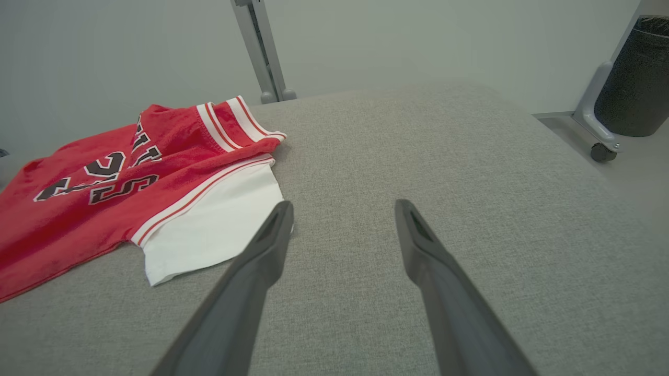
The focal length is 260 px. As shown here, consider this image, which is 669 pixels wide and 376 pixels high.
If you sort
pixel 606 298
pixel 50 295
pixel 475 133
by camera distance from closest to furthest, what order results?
1. pixel 606 298
2. pixel 50 295
3. pixel 475 133

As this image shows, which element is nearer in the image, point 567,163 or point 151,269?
point 151,269

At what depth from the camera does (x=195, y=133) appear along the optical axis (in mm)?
312

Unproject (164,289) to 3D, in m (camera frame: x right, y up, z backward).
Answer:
(-0.148, -0.089, -0.221)

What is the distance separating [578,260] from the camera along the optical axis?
0.669 feet

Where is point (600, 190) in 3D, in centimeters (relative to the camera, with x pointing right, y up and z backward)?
(27.4, -0.4, -25.3)

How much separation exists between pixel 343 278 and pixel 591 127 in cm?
105.0

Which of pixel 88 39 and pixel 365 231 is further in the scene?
pixel 88 39

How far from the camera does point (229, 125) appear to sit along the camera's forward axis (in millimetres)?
342

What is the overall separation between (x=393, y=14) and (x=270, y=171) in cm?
62.3

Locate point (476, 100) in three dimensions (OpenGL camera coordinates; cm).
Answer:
(22.3, 13.7, -39.8)

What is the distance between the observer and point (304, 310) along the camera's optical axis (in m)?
0.201

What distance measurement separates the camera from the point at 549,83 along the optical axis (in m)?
0.786

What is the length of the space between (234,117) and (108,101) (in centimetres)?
73.6

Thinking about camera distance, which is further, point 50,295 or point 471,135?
point 471,135

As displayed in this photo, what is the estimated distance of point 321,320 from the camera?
7.68 inches

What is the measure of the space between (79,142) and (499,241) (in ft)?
1.831

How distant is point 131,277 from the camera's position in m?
0.231

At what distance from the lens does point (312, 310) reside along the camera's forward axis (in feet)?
0.657

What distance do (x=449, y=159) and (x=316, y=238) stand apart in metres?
0.178

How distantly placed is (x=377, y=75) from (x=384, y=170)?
58.6 cm

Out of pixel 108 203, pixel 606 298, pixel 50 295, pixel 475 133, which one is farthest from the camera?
pixel 475 133

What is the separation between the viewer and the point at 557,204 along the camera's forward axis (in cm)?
24.2
